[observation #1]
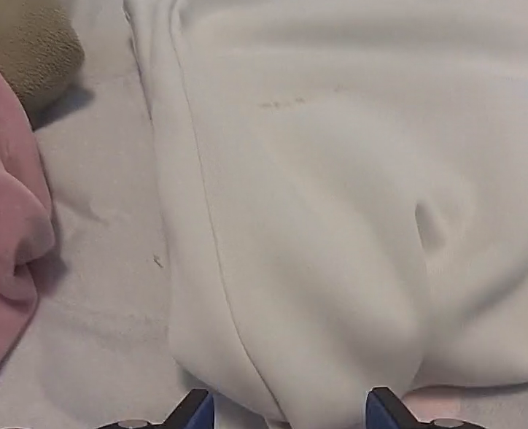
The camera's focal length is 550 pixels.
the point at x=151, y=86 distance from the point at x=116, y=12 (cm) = 13.9
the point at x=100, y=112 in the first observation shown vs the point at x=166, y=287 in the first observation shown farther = point at x=100, y=112 in the first observation shown
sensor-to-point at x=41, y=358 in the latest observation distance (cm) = 20.9
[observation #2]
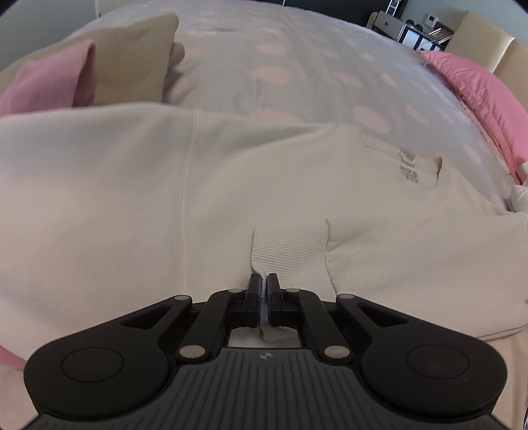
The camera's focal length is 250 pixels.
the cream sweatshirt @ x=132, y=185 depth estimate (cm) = 16.5
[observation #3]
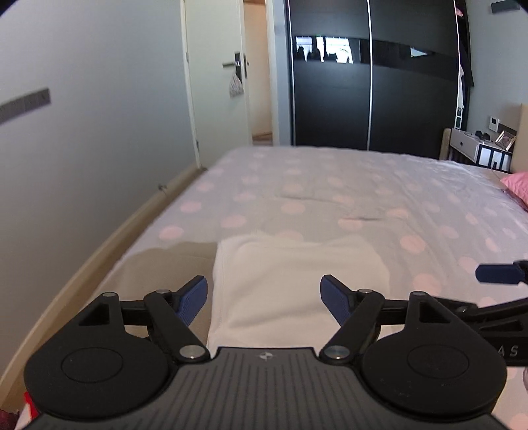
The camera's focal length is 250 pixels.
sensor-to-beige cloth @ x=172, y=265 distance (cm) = 41.8
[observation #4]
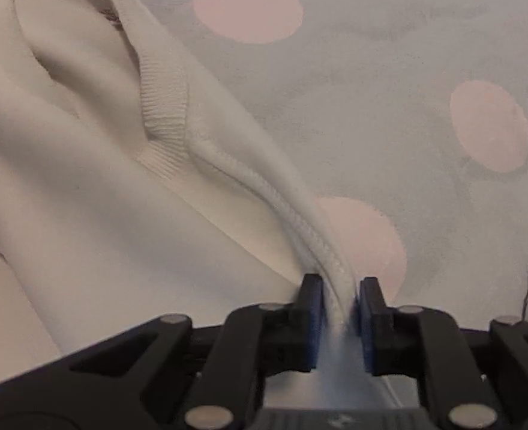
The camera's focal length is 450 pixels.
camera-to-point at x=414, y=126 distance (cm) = 26.8
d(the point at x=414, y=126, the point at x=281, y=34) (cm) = 10.3
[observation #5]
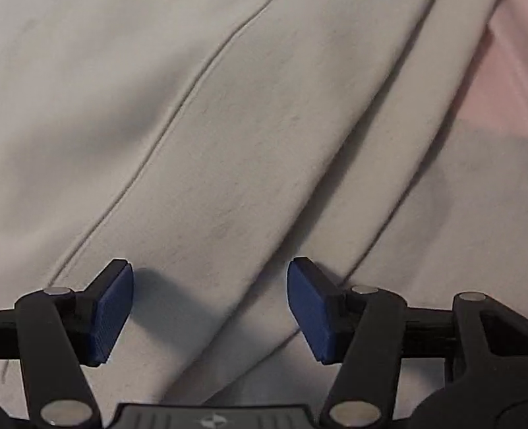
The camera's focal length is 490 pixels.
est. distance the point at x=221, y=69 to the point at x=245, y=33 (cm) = 1.8
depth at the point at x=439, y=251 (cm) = 14.8
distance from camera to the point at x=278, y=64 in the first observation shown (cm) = 26.7
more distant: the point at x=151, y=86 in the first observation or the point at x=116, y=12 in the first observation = point at x=116, y=12 in the first observation
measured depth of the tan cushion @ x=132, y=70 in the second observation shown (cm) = 19.7
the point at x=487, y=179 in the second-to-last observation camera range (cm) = 26.7
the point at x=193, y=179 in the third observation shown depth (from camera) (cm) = 218.3
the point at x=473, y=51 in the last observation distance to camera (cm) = 15.4
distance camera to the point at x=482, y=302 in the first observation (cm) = 19.6
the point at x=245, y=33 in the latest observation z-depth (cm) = 17.1
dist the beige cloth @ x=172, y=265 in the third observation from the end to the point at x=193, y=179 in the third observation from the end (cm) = 189.7
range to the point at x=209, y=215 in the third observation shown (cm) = 72.3
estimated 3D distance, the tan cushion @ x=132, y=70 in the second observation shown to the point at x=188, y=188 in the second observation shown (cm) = 15.3
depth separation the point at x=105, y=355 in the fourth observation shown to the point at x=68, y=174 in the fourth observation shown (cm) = 7.3
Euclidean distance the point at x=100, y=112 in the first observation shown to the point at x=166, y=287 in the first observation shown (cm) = 11.9
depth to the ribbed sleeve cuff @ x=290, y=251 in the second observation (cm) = 18.4
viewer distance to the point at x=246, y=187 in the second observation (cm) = 22.3
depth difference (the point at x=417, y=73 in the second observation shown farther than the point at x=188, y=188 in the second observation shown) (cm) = 45.6
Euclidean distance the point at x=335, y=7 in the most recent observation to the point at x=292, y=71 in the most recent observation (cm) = 3.1
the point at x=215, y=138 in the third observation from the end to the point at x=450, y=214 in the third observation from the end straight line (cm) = 185.6
